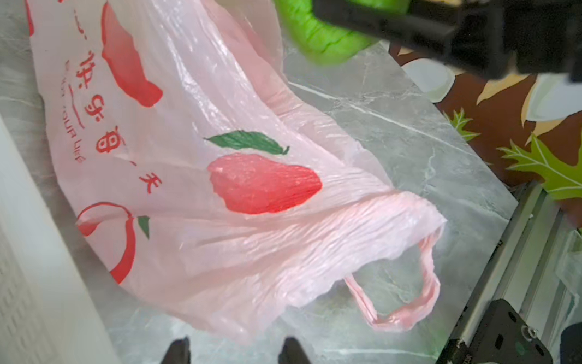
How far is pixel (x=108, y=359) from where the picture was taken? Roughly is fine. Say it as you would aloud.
fourteen centimetres
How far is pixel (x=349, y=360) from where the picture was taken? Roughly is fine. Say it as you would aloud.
thirty-one centimetres
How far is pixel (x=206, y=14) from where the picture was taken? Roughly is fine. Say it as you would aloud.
fifteen centimetres
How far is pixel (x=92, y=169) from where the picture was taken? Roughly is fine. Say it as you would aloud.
twenty centimetres
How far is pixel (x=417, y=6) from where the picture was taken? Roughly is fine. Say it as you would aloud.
eighteen centimetres
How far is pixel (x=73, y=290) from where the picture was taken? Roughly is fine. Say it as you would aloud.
fourteen centimetres
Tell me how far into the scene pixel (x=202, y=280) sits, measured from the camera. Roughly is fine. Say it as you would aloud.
seventeen centimetres
